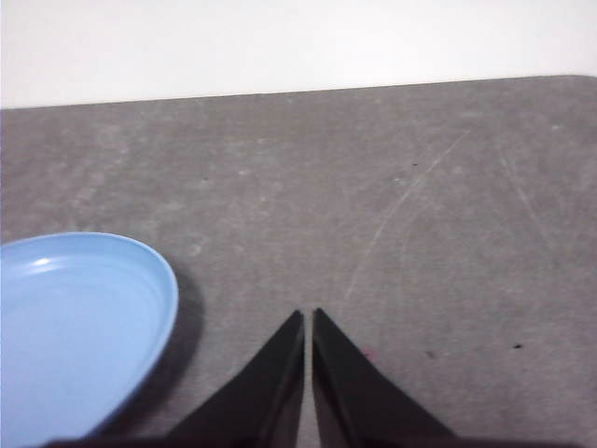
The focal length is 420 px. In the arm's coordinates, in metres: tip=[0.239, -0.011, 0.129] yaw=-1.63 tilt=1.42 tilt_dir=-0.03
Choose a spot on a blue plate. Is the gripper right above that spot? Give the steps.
Blue plate: at (90, 299)
Spot straight below the gripper: below the picture
Error right in the picture ≈ -0.164 m
Error up in the picture ≈ 0.138 m
Picture right, in the arm's axes = (cos(yaw), sin(yaw)) = (cos(-1.63), sin(-1.63)) = (-0.059, -0.998)
Picture up, in the arm's axes = (-sin(yaw), cos(yaw)) = (0.998, -0.059)
Move = error right × picture right + error up × picture up = -0.164 × (-0.059, -0.998) + 0.138 × (0.998, -0.059) = (0.147, 0.156) m
Goal = tip + move = (0.239, -0.011) + (0.147, 0.156) = (0.386, 0.145) m
Length of the move = √(0.147² + 0.156²) = 0.214 m
Lined up (within 0.02 m)? 0.214 ≥ 0.02, so no
